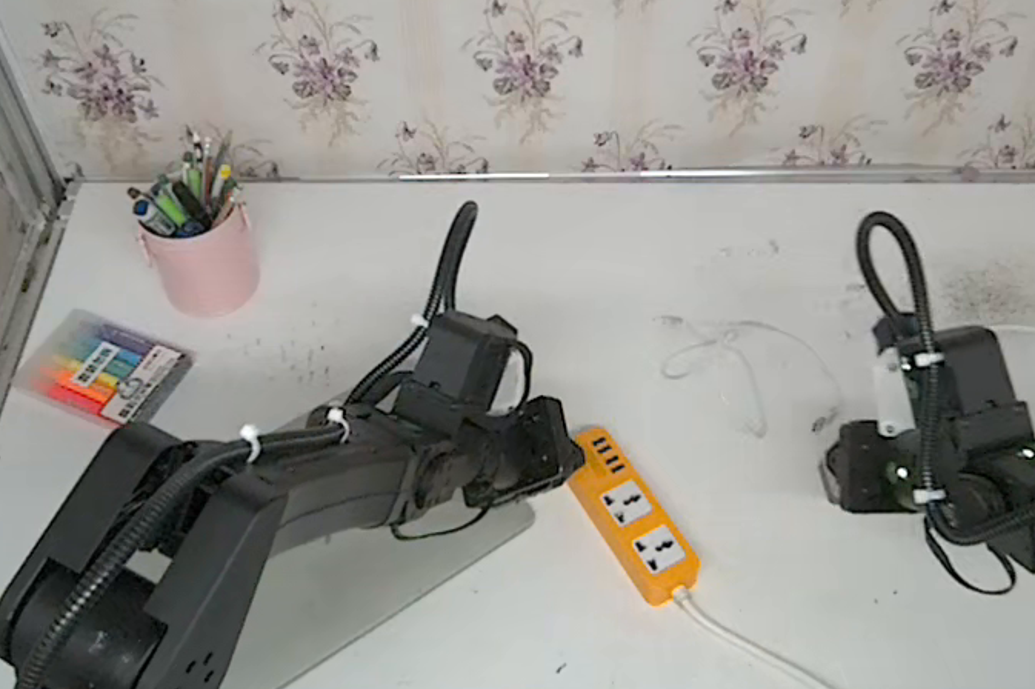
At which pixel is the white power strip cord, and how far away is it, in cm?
(695, 651), 89.7 cm
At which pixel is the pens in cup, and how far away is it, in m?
(203, 191), 1.049 m
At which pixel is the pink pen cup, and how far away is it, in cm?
(214, 272), 104.3 cm
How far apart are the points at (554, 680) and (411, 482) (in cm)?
26.8
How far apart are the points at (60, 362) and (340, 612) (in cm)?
38.3
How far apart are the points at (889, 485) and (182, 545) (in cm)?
49.3
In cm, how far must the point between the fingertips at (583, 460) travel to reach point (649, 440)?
7.1
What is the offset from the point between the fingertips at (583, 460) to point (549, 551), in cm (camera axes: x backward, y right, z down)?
1.3, -2.9, 7.4
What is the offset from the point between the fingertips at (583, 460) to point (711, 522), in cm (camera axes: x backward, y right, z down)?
0.4, 10.8, 5.1
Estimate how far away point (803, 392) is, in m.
1.050
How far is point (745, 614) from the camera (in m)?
0.906
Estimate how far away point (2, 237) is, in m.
1.183
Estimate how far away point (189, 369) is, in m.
1.060
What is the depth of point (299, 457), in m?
0.611
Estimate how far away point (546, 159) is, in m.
1.236
